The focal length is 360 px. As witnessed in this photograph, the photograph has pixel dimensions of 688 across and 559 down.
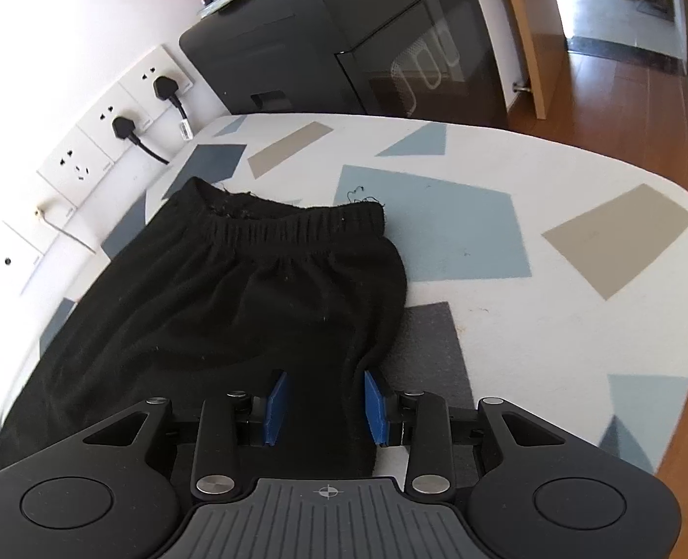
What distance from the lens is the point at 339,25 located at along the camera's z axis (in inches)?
9.76

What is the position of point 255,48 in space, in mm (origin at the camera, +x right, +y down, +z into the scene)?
(-90, -245, 323)

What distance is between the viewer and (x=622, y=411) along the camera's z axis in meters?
0.104

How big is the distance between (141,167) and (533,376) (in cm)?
52.0

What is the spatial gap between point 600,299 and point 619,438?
6.1 cm

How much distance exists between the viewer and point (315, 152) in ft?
0.959

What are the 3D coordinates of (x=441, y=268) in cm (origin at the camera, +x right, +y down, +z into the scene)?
(4.9, -0.5, 17.8)

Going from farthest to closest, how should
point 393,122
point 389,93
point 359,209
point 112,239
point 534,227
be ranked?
point 112,239 → point 389,93 → point 393,122 → point 359,209 → point 534,227

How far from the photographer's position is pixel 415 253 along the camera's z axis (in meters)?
0.191

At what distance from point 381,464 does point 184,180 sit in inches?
15.22

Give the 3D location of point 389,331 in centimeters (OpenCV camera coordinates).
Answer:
(1.9, 2.2, 15.6)

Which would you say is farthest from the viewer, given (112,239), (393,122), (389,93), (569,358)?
(112,239)

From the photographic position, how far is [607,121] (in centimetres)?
100.7

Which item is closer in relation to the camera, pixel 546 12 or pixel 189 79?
pixel 189 79

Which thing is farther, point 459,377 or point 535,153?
point 535,153

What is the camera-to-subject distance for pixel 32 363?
37.0 centimetres

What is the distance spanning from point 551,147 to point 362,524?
0.222m

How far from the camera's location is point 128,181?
43.9 cm

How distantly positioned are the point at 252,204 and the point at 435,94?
25.8cm

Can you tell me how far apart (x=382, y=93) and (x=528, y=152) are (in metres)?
0.171

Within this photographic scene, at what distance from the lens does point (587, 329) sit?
12.8 centimetres

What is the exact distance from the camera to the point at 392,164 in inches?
9.49

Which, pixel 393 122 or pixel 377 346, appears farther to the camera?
pixel 393 122
